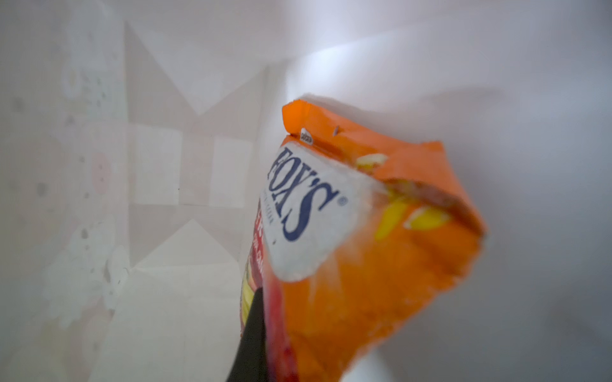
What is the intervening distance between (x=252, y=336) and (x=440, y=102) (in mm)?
83

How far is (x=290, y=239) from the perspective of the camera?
7.9 centimetres

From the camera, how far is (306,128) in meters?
0.097

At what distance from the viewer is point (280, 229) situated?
8.6 cm

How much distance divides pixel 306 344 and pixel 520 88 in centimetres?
7.9

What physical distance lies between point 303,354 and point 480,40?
0.089 m

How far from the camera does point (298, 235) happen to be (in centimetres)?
7.8

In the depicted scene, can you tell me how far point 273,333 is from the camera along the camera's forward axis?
0.065 m

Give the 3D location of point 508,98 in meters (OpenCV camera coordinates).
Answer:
(0.050, -0.020, 0.050)

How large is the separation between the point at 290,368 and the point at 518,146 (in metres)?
0.076

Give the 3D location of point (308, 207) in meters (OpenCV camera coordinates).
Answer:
(0.006, 0.005, 0.082)

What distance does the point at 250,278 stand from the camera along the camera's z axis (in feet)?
0.345

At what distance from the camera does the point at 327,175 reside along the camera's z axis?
0.082 meters

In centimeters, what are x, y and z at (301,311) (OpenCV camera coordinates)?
(0.2, 3.3, 6.4)

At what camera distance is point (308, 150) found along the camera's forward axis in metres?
0.094

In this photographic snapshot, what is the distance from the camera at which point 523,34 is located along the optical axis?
4.8 cm
